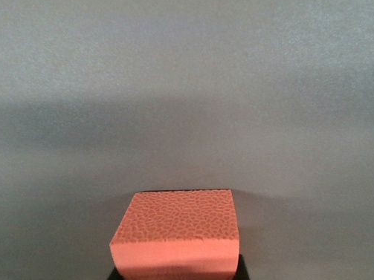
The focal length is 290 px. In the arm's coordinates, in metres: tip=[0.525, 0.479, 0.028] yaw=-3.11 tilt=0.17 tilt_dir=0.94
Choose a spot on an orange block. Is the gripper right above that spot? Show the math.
Orange block: at (177, 240)
Spot straight below the gripper: (182, 267)
Gap right in the picture ≈ 0.003 m
Gap up in the picture ≈ 0.033 m
Picture right, in the arm's axes = (cos(yaw), sin(yaw)) = (cos(-3.11), sin(-3.11)) = (-1.000, -0.032)
Picture up, in the arm's axes = (-sin(yaw), cos(yaw)) = (0.032, -1.000)
Move = gap right × picture right + gap up × picture up = 0.003 × (-1.000, -0.032) + 0.033 × (0.032, -1.000) = (-0.002, -0.033) m
Goal = tip + move = (0.525, 0.479) + (-0.002, -0.033) = (0.523, 0.446) m
Length of the move = √((-0.002)² + (-0.033)²) = 0.033 m
Lined up (within 0.02 m)? 0.033 ≥ 0.02, so no
